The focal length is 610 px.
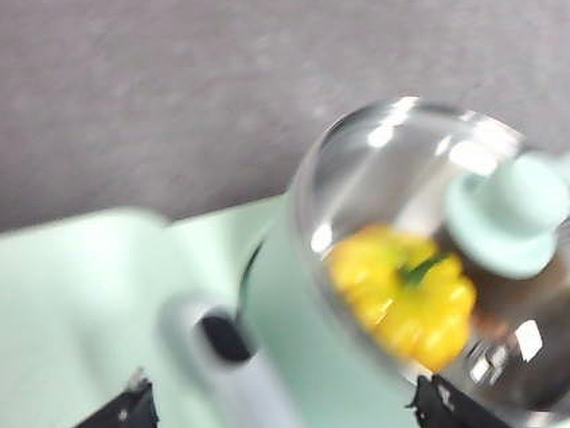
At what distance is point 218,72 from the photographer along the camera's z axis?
0.479 meters

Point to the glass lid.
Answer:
(461, 257)

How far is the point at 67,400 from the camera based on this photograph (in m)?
0.222

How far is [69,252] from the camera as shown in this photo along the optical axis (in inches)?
10.07

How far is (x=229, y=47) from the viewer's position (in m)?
0.499

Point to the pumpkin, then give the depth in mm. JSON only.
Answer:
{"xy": [403, 295], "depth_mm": 277}

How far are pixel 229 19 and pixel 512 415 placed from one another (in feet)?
1.323

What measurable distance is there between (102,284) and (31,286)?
0.027m

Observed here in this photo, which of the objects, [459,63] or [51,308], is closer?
[51,308]

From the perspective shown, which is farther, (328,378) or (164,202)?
(164,202)

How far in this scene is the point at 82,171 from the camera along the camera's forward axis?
385mm

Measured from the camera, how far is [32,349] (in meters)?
0.229

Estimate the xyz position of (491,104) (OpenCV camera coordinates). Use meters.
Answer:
(0.194, -0.103, 0.581)

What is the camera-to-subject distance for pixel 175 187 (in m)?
0.402

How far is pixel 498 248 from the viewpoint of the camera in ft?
0.765

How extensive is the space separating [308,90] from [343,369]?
31.7 cm

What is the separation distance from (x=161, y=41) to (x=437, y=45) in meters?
0.276

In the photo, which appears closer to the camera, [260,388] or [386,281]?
[260,388]

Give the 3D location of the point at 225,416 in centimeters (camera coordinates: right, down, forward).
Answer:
(-2.0, 6.9, 20.6)
